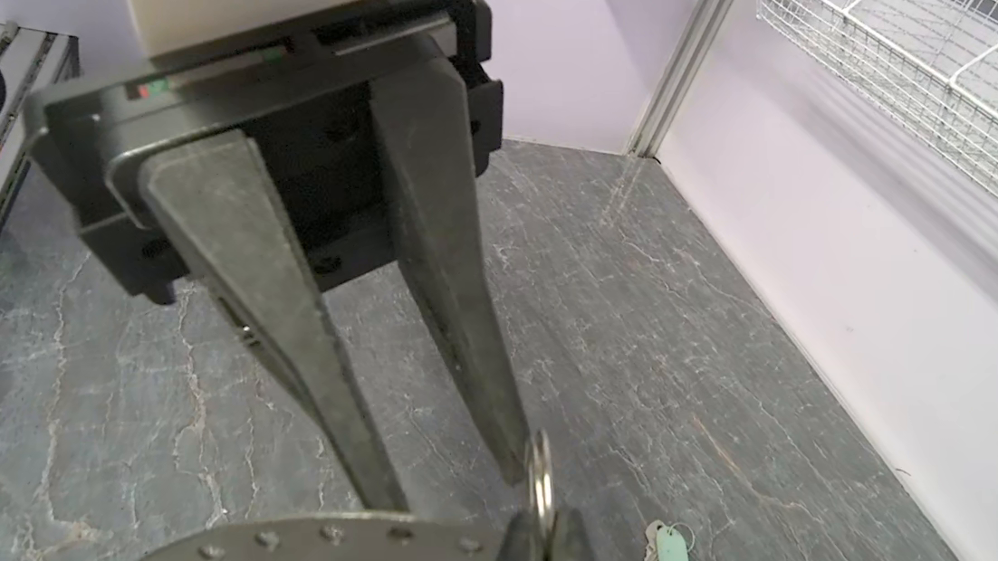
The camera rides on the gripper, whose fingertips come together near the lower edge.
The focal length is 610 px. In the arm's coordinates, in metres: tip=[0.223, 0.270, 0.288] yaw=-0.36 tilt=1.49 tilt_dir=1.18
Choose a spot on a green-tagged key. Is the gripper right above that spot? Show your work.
Green-tagged key: at (668, 543)
Going straight down, the gripper lands: below the image
Offset right in the image ≈ 0.192 m
Offset up in the image ≈ 0.194 m
Image right, in the arm's axes = (cos(yaw), sin(yaw)) = (cos(-0.36), sin(-0.36)) = (0.936, -0.352)
Image up, in the arm's axes = (-sin(yaw), cos(yaw)) = (0.352, 0.936)
Move = offset right × image right + offset up × image up = 0.192 × (0.936, -0.352) + 0.194 × (0.352, 0.936) = (0.248, 0.114) m
New position = tip + move = (0.223, 0.270) + (0.248, 0.114) = (0.471, 0.384) m
Distance to move = √(0.248² + 0.114²) = 0.273 m
Lined up (within 0.02 m)? 0.273 ≥ 0.02, so no
